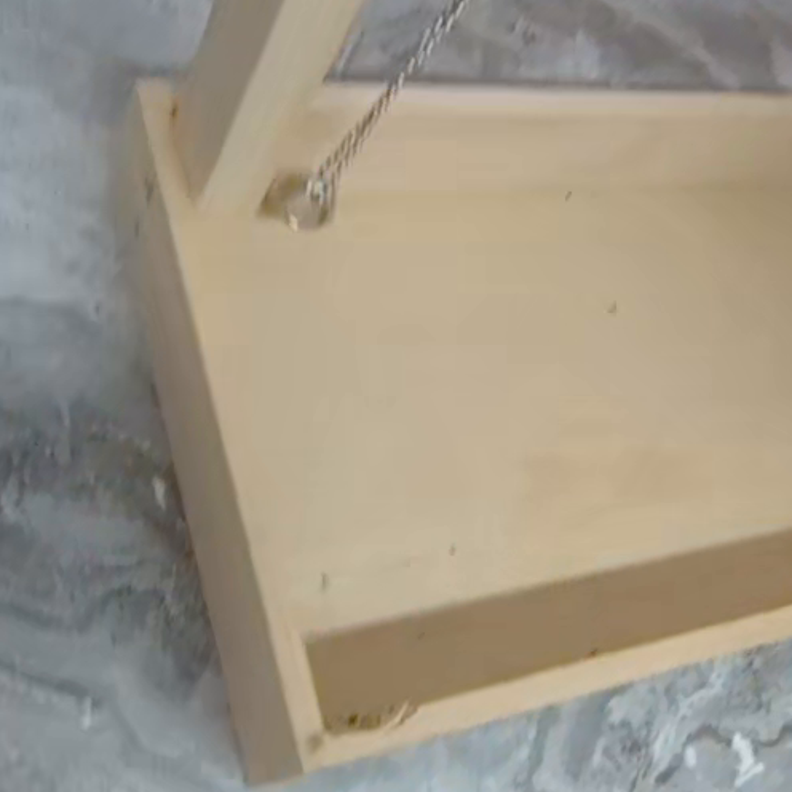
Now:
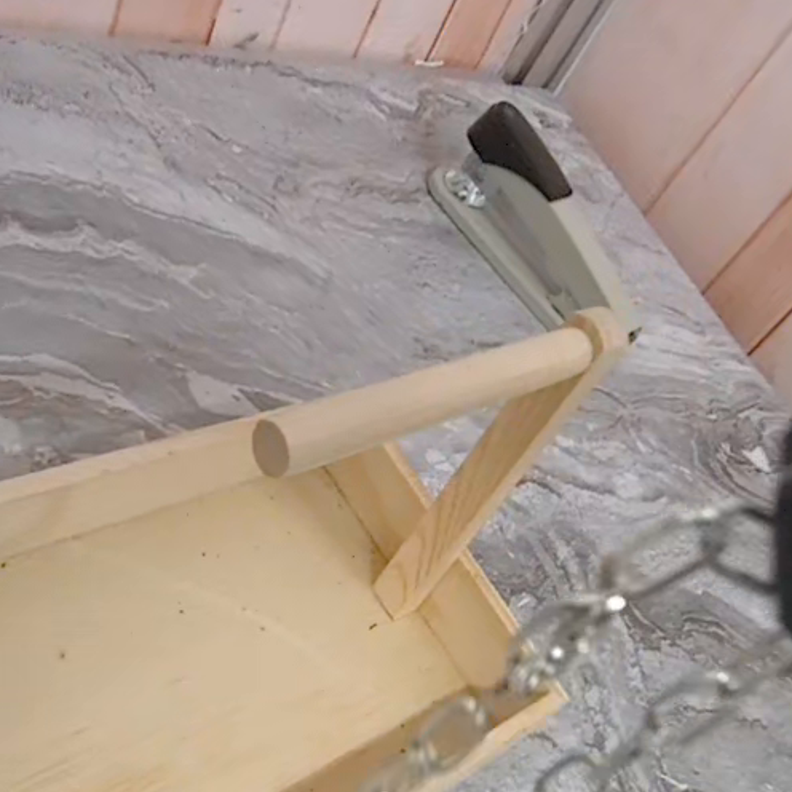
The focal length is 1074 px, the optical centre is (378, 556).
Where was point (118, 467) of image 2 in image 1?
[726, 113]
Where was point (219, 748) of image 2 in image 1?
[745, 459]
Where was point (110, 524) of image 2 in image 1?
[675, 185]
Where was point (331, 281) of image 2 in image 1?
out of view
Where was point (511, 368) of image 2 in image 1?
out of view
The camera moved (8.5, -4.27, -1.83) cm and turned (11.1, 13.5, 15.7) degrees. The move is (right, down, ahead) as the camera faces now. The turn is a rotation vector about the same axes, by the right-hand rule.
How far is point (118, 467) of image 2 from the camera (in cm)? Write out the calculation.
In image 1: (726, 113)
Lens distortion: small, but non-square pixels can throw off triangulation
Depth ≈ 36.5 cm
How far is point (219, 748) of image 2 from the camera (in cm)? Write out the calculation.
In image 1: (745, 459)
Lens distortion: small, but non-square pixels can throw off triangulation
Depth ≈ 36.7 cm
